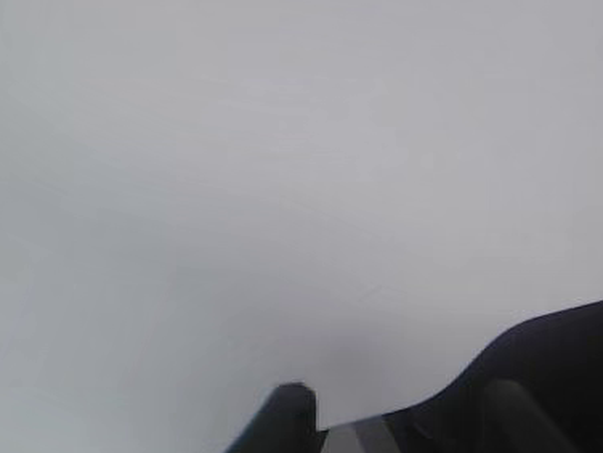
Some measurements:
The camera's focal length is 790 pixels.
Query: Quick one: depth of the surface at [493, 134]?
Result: 32.3 cm
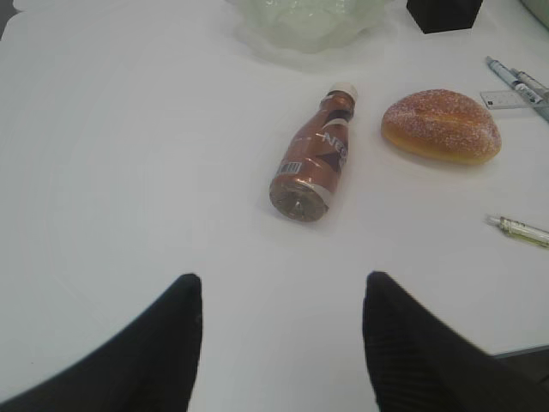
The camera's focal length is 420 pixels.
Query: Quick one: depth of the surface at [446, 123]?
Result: 40.6 cm
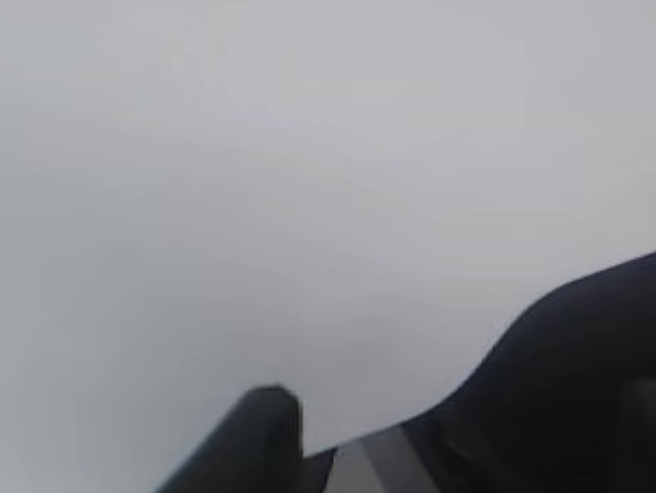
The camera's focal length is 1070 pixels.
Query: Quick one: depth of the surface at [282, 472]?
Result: 10.7 cm
